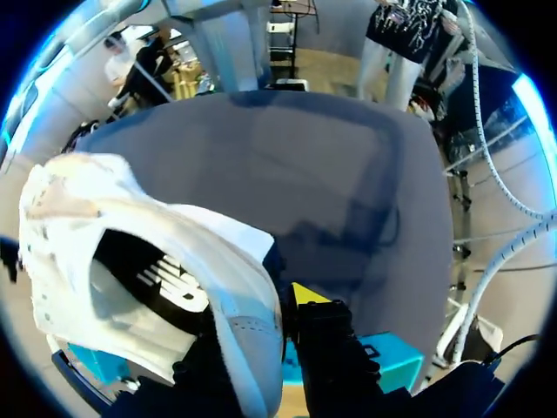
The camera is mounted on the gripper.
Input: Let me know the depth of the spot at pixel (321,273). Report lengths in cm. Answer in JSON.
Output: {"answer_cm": 35.5}
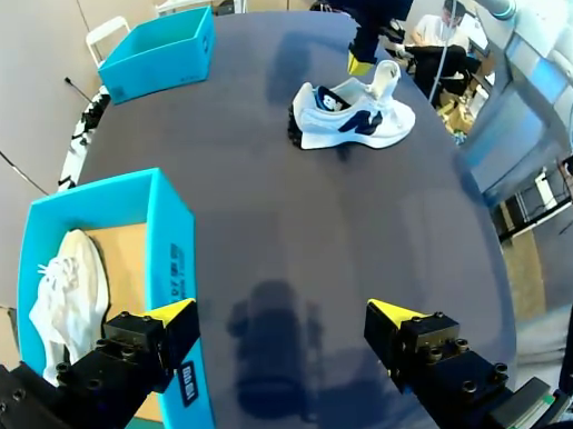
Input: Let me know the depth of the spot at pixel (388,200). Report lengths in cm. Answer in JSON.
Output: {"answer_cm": 41.0}
